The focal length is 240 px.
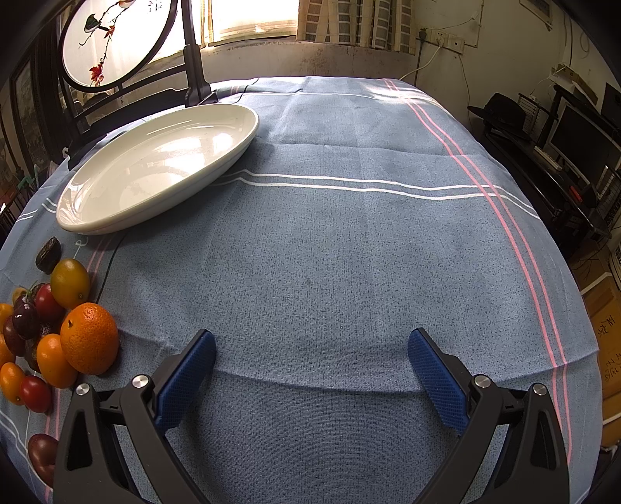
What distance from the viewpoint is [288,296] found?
0.414 ft

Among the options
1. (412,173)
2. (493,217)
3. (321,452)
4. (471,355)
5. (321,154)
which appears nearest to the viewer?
(321,452)

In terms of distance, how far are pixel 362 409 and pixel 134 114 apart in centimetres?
56.4

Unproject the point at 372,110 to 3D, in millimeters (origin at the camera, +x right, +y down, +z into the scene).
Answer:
(92, -233, 299)

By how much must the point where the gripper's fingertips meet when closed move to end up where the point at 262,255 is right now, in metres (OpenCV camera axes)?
(-0.031, -0.042, 0.013)

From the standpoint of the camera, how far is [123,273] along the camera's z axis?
132 millimetres

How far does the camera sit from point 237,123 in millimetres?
238

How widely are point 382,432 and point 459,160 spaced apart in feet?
0.828

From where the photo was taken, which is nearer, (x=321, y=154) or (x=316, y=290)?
(x=316, y=290)

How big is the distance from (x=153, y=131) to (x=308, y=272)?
1.065ft

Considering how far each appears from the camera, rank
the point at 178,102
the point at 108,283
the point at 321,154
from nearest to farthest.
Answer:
1. the point at 108,283
2. the point at 321,154
3. the point at 178,102

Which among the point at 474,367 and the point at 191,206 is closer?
the point at 474,367

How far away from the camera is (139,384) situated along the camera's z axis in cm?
5.9

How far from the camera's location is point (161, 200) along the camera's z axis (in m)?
0.135

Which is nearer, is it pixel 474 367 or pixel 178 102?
pixel 474 367

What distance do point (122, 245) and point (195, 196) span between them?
7.5cm

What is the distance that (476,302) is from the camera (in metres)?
0.118

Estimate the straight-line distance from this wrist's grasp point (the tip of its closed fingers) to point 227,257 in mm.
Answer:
68

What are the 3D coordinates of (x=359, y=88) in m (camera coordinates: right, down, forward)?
(0.098, -0.365, 0.391)

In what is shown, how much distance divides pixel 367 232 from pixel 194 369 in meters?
0.128

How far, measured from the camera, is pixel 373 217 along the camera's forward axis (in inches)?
6.36

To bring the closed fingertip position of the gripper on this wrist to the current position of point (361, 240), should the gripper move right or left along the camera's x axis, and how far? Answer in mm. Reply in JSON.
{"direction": "right", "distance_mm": 30}

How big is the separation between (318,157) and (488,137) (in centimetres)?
102.6

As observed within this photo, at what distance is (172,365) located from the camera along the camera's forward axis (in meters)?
0.074

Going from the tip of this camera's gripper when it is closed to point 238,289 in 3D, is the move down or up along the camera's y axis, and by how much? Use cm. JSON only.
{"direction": "up", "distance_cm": 2.3}

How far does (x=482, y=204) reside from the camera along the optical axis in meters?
0.160

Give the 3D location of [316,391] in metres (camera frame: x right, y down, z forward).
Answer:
(0.002, 0.057, 0.097)
